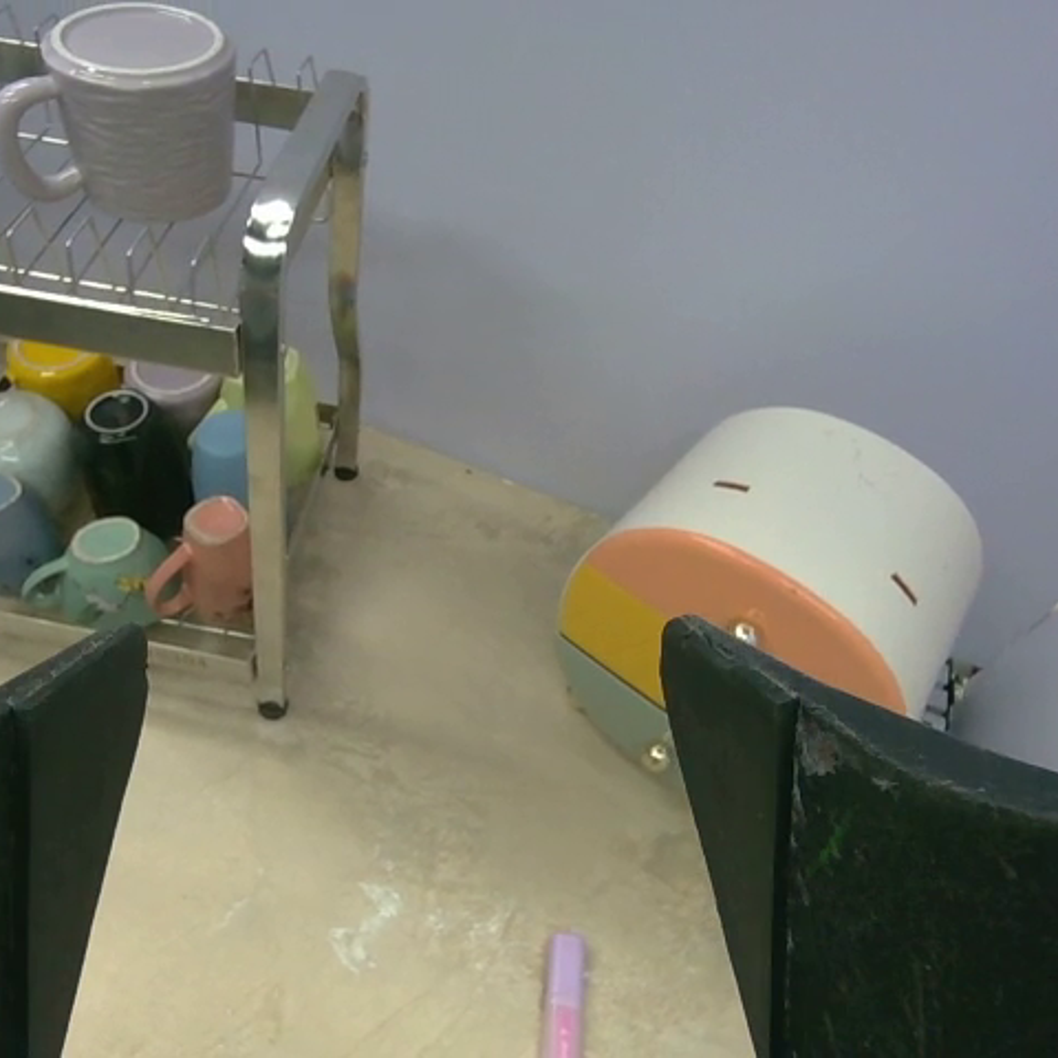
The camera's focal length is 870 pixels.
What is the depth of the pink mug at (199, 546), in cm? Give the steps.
Real span ≈ 8.8 cm
Endpoints: (199, 503), (199, 616)
Span in the image = 616 − 503 = 113 px
Depth = focal length × real span / span in the image = 870 × 8.8 / 113 = 67.8 cm
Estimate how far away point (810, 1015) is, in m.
0.10
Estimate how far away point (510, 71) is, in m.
0.60
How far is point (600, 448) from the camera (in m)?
0.79
